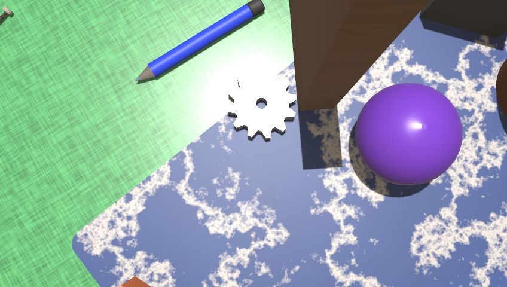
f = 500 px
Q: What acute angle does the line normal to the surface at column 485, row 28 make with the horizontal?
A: Approximately 0°.
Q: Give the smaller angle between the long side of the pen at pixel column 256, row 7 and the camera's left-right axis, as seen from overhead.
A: Approximately 32°.
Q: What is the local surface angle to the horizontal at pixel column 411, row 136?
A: Approximately 16°.
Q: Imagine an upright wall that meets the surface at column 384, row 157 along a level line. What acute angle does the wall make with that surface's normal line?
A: Approximately 51°.
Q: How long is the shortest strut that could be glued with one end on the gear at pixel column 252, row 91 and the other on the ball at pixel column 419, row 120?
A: Approximately 4 cm.
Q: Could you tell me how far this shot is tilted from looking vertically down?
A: Approximately 6°.
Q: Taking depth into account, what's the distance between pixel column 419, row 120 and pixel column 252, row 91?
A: Approximately 12 cm.
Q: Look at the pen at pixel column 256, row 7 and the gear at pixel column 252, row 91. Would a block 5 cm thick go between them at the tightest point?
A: No.
